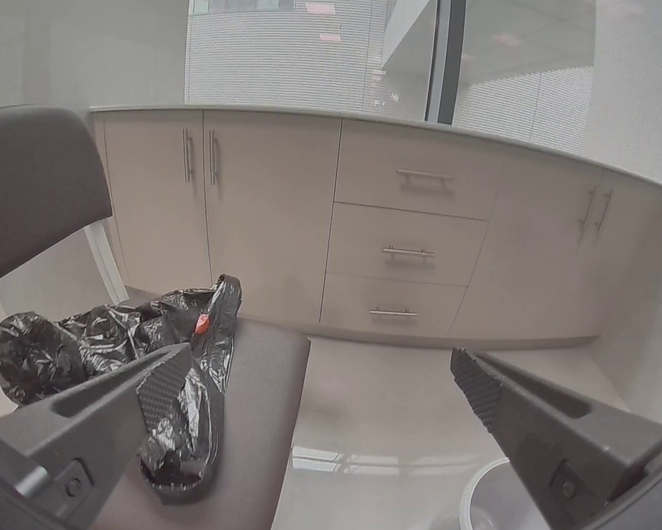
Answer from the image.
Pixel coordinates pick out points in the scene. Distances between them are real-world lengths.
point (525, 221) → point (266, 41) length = 1197 millimetres.
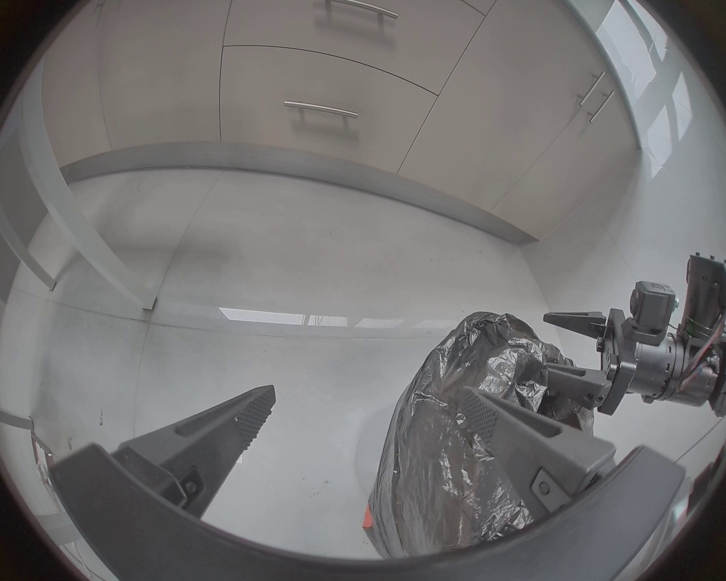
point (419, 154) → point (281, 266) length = 430 millimetres.
